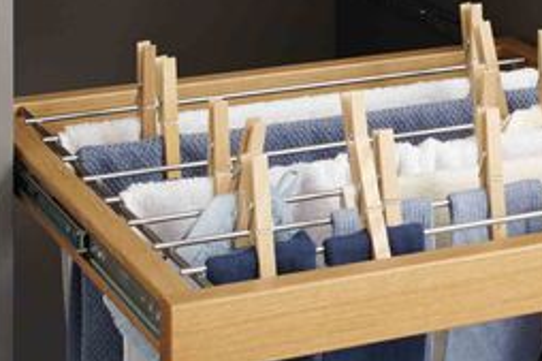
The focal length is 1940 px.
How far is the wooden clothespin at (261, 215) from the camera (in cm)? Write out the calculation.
Opposite edges: (252, 149), (264, 281)
Actual span ~ 9.6 cm
Span in the image = sqrt((264 - 252)**2 + (281 - 149)**2) = 133 px
Depth = focal length * actual span / span in the image = 1940 * 9.6 / 133 = 140.0 cm
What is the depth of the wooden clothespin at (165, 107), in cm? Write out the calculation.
Opposite edges: (164, 55), (168, 175)
Actual span ~ 10.5 cm
Span in the image = sqrt((168 - 164)**2 + (175 - 55)**2) = 120 px
Depth = focal length * actual span / span in the image = 1940 * 10.5 / 120 = 169.8 cm
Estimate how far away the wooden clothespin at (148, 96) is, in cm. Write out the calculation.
Opposite edges: (148, 42), (148, 139)
Actual span ~ 8.8 cm
Span in the image = 139 - 42 = 97 px
Depth = focal length * actual span / span in the image = 1940 * 8.8 / 97 = 176.0 cm
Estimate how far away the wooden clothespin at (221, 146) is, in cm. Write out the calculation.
Opposite edges: (220, 98), (220, 193)
Actual span ~ 7.9 cm
Span in the image = 193 - 98 = 95 px
Depth = focal length * actual span / span in the image = 1940 * 7.9 / 95 = 161.3 cm
